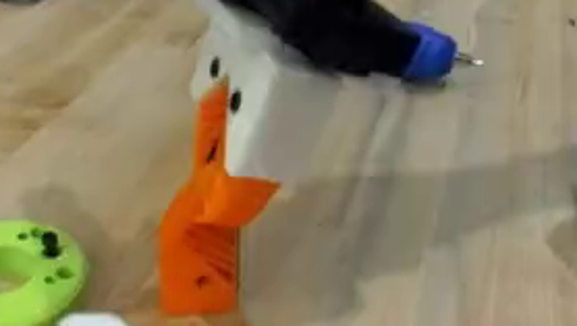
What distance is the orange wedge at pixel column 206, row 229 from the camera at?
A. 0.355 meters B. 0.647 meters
A. 0.355 meters
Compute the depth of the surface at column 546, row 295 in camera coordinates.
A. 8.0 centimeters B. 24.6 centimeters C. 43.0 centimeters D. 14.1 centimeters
C. 43.0 centimeters
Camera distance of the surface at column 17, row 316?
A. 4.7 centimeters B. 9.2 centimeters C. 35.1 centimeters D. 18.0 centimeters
C. 35.1 centimeters
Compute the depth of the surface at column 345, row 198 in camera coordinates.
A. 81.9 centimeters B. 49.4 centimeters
B. 49.4 centimeters
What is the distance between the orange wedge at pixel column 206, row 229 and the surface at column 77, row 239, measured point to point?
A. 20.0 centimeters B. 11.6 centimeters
B. 11.6 centimeters
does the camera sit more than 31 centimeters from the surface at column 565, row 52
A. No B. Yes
B. Yes
